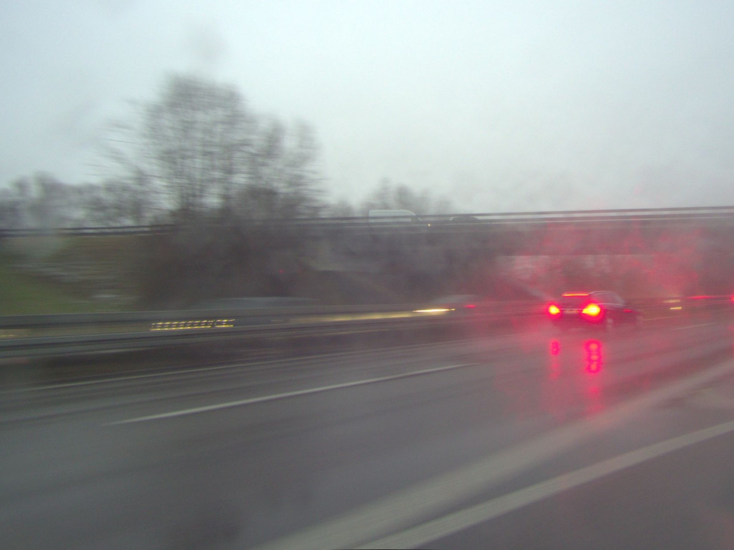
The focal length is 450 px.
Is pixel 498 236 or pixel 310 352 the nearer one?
pixel 310 352

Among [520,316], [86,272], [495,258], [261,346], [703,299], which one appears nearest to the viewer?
[261,346]

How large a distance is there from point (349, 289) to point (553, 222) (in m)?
17.5

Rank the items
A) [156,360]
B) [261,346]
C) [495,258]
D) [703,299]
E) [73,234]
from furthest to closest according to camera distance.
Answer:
1. [495,258]
2. [73,234]
3. [703,299]
4. [261,346]
5. [156,360]

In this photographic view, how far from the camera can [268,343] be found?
470 inches

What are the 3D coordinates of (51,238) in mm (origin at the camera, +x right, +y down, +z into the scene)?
(-27982, -3133, 41574)

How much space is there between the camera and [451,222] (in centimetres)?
3887

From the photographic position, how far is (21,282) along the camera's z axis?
34618mm

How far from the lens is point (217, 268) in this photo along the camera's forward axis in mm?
32695

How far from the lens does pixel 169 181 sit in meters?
31.9

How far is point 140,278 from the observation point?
29830 mm

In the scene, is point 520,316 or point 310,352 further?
point 520,316

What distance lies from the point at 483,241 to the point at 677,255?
15.8 metres

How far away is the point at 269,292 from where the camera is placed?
3249 centimetres

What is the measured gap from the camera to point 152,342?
32.1 feet

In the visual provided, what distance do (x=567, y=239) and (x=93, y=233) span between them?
42.5 m

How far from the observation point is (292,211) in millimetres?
32250

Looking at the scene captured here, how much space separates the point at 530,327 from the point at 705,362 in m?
7.16

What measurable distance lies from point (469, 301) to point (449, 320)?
51.7 inches

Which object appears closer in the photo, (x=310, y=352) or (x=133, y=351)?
(x=133, y=351)

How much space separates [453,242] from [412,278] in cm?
649

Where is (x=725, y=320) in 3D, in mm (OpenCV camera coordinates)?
(15456, 1876, 18737)

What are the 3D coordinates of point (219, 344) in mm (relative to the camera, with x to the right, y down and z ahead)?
(-3611, 1646, 11238)
